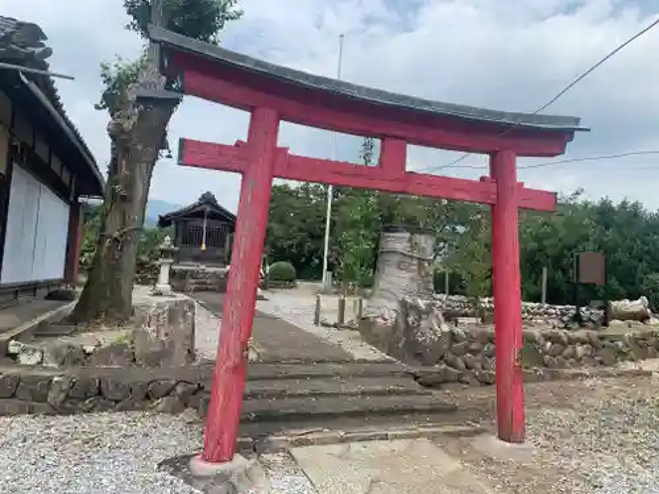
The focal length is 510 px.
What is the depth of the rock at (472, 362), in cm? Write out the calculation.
Edge pixels: (464, 362), (481, 362)
Real size ≈ 26.4 cm
Size in the image = 481 - 464 = 17 px
Depth = focal length · real size / size in the image = 510 · 26.4 / 17 = 792.0 cm
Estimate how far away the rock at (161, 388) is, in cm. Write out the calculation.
Edge pixels: (146, 394), (176, 382)
Real size ≈ 36.0 cm
Size in the image = √((176 - 146)² + (394 - 382)²) = 32 px
Depth = focal length · real size / size in the image = 510 · 36.0 / 32 = 573.8 cm
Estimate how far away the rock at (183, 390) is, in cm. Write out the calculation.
Edge pixels: (197, 384), (182, 401)
Real size ≈ 25.3 cm
Size in the image = √((197 - 182)² + (401 - 384)²) = 23 px
Depth = focal length · real size / size in the image = 510 · 25.3 / 23 = 561.0 cm
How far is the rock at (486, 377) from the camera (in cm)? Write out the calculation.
Edge pixels: (475, 377), (495, 377)
Real size ≈ 30.4 cm
Size in the image = 495 - 475 = 20 px
Depth = focal length · real size / size in the image = 510 · 30.4 / 20 = 775.2 cm
